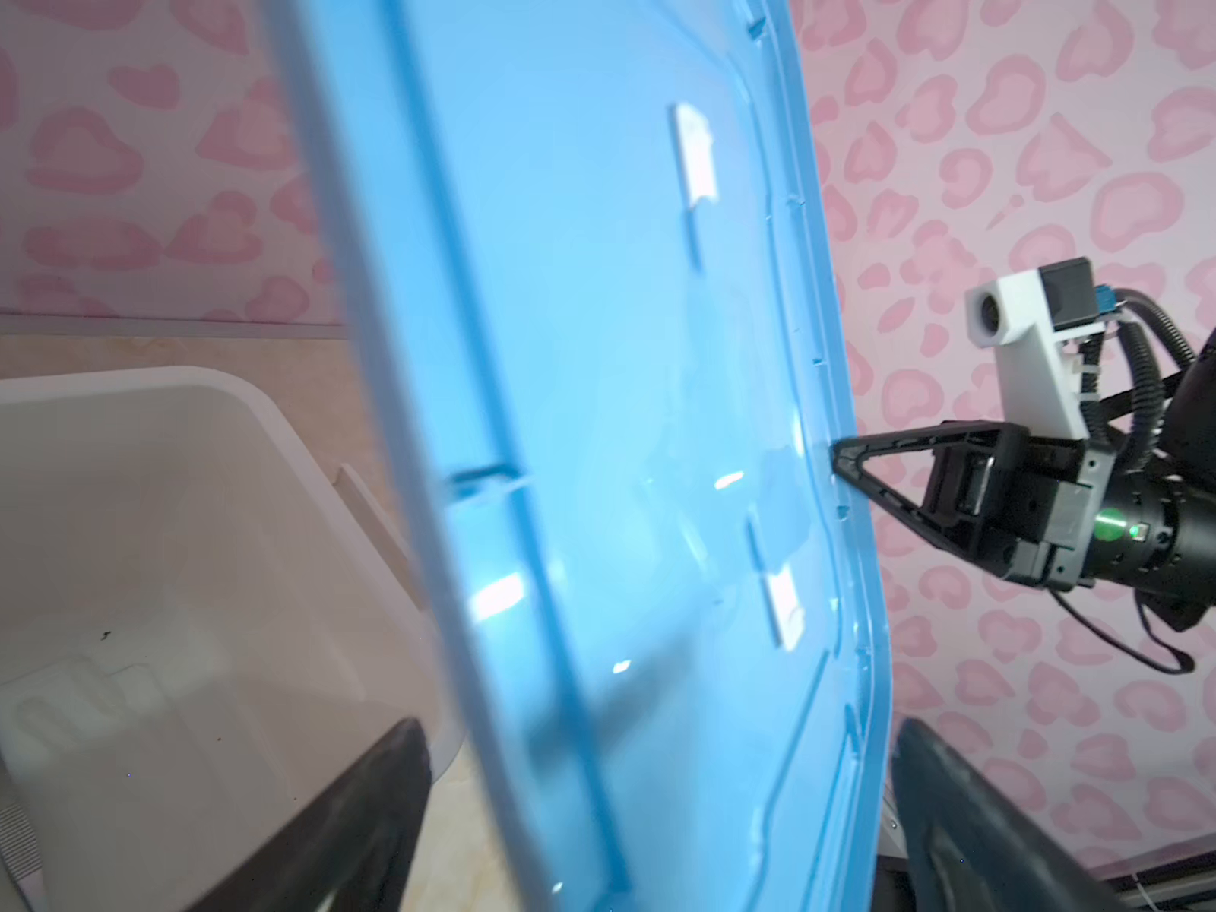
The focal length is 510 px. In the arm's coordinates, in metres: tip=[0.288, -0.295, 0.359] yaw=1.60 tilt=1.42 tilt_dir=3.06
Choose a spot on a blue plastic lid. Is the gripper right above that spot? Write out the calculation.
Blue plastic lid: pixel (565, 169)
Going straight down, the gripper lands at: (623, 769)
Offset right in the image ≈ -0.060 m
Offset up in the image ≈ 0.058 m
Image right, in the arm's axes = (cos(yaw), sin(yaw)) = (cos(1.60), sin(1.60)) = (-0.029, 1.000)
Image up, in the arm's axes = (-sin(yaw), cos(yaw)) = (-1.000, -0.029)
Move = offset right × image right + offset up × image up = -0.060 × (-0.029, 1.000) + 0.058 × (-1.000, -0.029) = (-0.056, -0.062) m
Target = tip + move = (0.288, -0.295) + (-0.056, -0.062) = (0.232, -0.357) m
Distance to move = √((-0.056)² + (-0.062)²) = 0.084 m
Lined up (within 0.02 m)? 0.084 ≥ 0.02, so no
